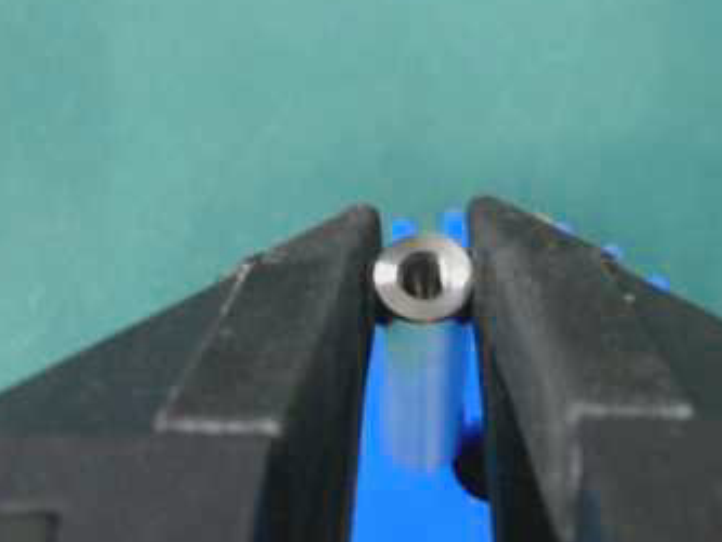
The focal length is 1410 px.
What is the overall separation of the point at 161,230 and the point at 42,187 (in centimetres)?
2.2

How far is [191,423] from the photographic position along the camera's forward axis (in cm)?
9.0

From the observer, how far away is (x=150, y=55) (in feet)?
0.807

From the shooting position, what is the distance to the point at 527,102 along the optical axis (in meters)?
0.240

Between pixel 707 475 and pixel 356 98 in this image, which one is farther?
pixel 356 98

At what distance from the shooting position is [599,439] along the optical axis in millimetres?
87

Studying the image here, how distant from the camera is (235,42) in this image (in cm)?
24.7

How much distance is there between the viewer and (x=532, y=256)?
0.127m

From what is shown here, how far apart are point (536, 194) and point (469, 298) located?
0.083 m

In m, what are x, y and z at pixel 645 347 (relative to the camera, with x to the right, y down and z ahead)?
(0.021, 0.006, 0.103)

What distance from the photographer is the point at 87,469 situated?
8.4cm

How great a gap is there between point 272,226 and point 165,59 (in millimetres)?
38

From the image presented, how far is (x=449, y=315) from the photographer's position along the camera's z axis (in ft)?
0.499

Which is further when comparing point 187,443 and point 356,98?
point 356,98

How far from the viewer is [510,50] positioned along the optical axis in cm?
24.4

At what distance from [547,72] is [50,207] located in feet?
0.286

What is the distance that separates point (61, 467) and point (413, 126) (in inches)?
6.36

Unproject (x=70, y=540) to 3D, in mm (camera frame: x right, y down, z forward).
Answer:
(-16, 15, 78)

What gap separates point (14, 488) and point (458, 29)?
177 millimetres

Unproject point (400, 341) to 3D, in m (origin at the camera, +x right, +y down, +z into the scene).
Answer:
(0.004, 0.008, 0.158)

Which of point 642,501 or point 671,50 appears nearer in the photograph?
point 642,501
